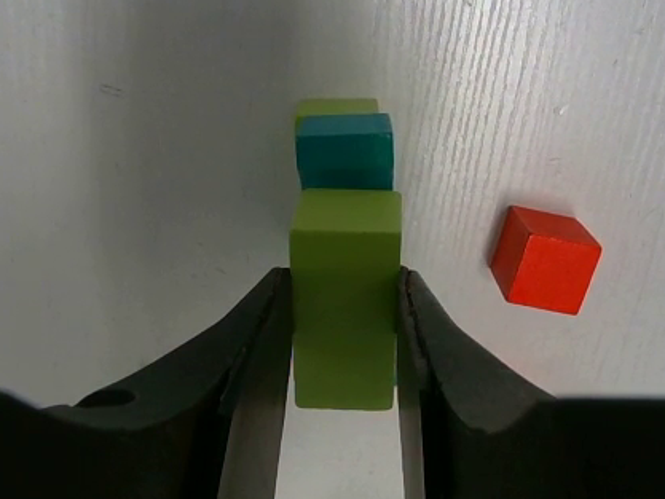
What's the distance from my viewpoint to the lime-green block at <345, 332> (centimetres)? Number only.
Answer:
14.7
What's the distance from my viewpoint to the red cube at <544, 260> (centimetres)? Number only.
Answer:
19.3
What's the distance from my viewpoint to the surface at <196, 67> (centimetres)? Number only.
Answer:
19.5
What's the distance from my viewpoint to the surface at <59, 145> (centimetres)? Number only.
Answer:
20.7
What's the distance from my viewpoint to the surface at <509, 275> (centimetres)? Number only.
Answer:
20.1
